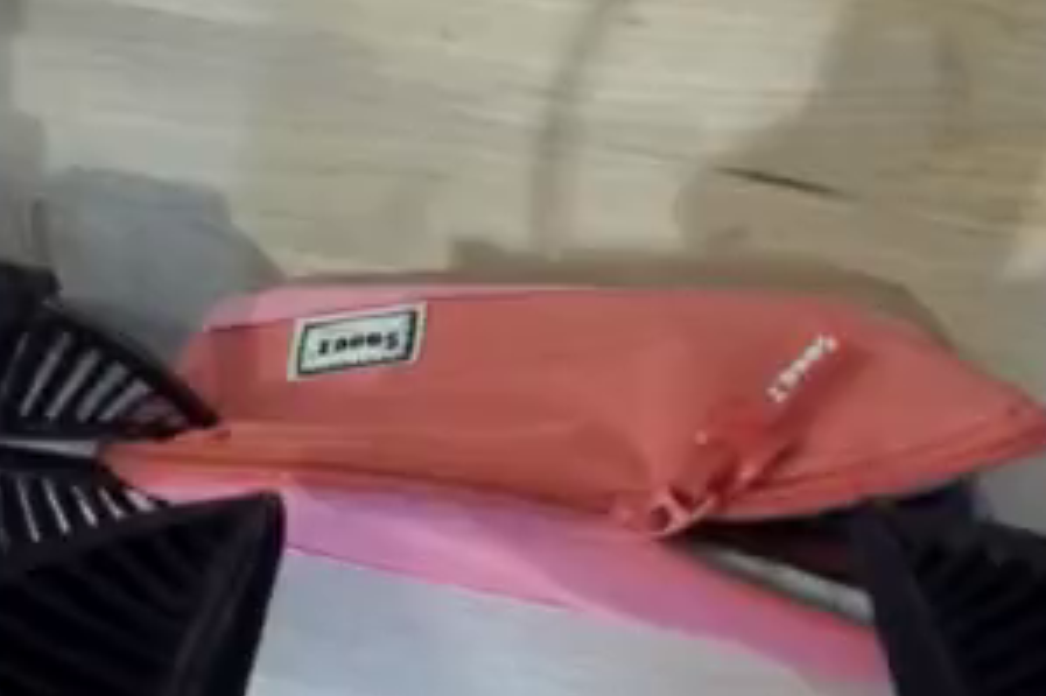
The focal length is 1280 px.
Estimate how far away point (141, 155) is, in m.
0.375
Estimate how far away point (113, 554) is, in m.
0.161
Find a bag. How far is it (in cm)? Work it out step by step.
Position in the image: (495, 431)
Opposite edges: (545, 600), (619, 291)
Span in pixels = sqrt((619 - 545)^2 + (600 - 291)^2) = 318 px
Actual span ≈ 8.0 cm
Distance = focal length * actual span / span in pixels = 1280 * 8.0 / 318 = 32.2 cm
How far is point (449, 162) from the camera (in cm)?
36.0
